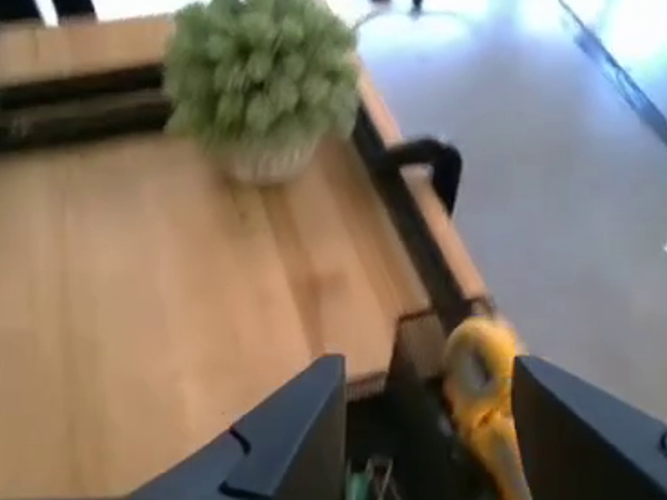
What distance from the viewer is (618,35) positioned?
218.0 cm

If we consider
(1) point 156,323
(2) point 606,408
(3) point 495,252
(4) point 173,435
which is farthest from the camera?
(3) point 495,252

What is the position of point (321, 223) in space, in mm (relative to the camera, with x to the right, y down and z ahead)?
(-8, -21, 476)

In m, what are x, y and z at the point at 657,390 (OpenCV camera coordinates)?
(0.757, 0.328, 1.300)

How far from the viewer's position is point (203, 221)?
0.47 metres

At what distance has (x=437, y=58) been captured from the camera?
2.05m

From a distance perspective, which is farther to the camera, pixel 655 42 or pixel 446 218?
pixel 655 42

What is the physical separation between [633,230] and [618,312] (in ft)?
0.96

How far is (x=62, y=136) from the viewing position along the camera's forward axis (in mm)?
514

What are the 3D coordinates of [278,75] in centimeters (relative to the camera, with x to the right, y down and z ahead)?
(-3.6, -11.8, 41.0)

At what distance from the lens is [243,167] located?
46.9 cm

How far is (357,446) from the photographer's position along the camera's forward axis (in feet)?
1.15

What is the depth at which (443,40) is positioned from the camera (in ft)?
6.95

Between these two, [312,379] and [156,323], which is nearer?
[312,379]

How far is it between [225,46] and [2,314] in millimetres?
238

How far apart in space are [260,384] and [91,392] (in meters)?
0.11

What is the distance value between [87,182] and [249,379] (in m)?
0.23

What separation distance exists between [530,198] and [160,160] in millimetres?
1352

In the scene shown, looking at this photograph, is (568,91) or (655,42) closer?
(568,91)

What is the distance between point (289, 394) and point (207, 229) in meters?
0.40

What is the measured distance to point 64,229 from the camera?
1.533 ft

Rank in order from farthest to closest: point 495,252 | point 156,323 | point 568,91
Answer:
point 568,91, point 495,252, point 156,323

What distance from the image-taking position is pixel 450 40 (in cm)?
211.8
